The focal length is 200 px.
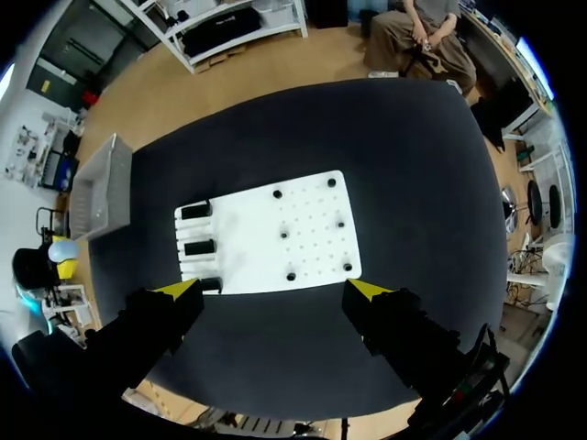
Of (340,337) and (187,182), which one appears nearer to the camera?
(340,337)

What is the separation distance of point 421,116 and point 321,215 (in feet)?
0.895

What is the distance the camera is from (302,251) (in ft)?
0.894

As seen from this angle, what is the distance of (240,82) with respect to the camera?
1.266 m

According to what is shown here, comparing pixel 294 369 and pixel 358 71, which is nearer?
pixel 294 369

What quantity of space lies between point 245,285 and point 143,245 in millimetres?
259

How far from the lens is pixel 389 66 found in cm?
83.3

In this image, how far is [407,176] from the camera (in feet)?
0.833

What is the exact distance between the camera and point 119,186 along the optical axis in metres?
0.344

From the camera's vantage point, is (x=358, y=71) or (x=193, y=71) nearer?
(x=358, y=71)

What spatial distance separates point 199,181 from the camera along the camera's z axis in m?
0.330

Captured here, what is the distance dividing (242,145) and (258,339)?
334 millimetres

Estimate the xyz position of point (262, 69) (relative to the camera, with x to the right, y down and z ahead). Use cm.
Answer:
(-14.8, -117.1, 124.2)

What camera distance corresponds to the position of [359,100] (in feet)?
0.937

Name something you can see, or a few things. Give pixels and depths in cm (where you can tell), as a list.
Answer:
- box [96,188]
- board [248,233]: 29.2 cm

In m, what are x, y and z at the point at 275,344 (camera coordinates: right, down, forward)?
(-0.009, 0.212, 0.266)

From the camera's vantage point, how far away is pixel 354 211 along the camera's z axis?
267mm

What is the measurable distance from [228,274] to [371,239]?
0.733 ft
